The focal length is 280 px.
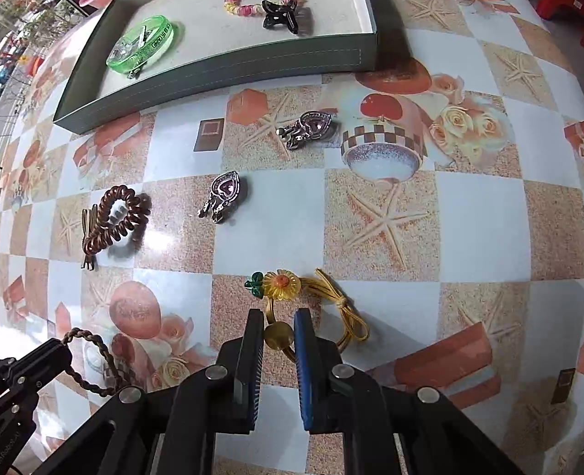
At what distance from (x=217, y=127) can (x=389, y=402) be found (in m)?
0.184

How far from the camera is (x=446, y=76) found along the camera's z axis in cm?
15.2

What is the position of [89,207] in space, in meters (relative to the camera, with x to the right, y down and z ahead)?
(-0.175, -0.028, 0.198)

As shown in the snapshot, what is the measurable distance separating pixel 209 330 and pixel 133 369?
0.257 feet

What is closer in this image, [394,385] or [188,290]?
[394,385]

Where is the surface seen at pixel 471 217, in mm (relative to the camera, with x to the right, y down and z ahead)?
(103, -12, 139)

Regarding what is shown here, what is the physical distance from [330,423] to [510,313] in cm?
13.6

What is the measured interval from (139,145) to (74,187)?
89 millimetres

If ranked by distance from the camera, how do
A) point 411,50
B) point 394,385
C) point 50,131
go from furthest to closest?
point 50,131, point 411,50, point 394,385

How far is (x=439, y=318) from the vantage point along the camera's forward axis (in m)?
0.135

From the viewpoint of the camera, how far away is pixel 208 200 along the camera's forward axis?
165mm

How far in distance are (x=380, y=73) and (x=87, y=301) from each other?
0.284 m

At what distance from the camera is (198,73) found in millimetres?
161

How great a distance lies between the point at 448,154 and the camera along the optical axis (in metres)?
0.146

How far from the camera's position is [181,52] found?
19.6cm

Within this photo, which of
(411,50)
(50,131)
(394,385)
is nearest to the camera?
(394,385)

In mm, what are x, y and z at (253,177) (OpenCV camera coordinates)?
(-23, -37, 168)

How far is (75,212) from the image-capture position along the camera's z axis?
20.2 centimetres

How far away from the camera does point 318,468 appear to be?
13.2cm

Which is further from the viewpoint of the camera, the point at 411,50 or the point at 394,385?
the point at 411,50

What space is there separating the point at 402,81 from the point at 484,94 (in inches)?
2.46

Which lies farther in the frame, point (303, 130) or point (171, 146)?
point (171, 146)

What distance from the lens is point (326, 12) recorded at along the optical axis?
0.174 m
